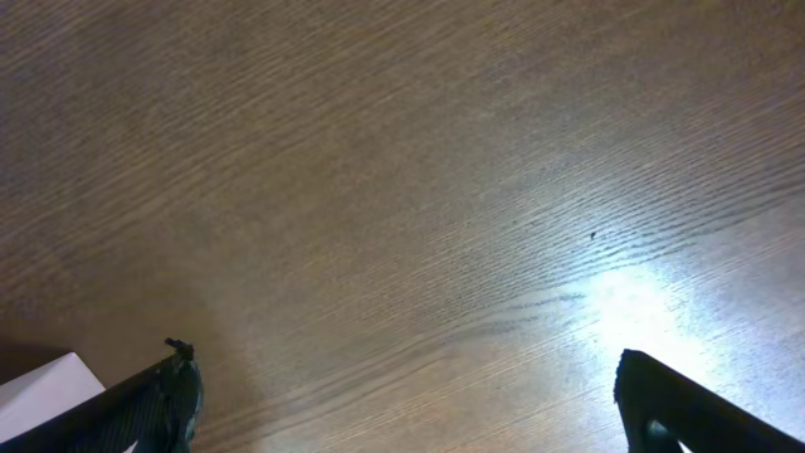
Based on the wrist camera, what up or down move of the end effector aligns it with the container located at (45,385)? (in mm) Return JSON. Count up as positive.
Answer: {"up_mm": -118}
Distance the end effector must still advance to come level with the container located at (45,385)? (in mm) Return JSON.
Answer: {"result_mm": 108}
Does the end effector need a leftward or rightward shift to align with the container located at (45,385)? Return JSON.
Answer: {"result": "left"}
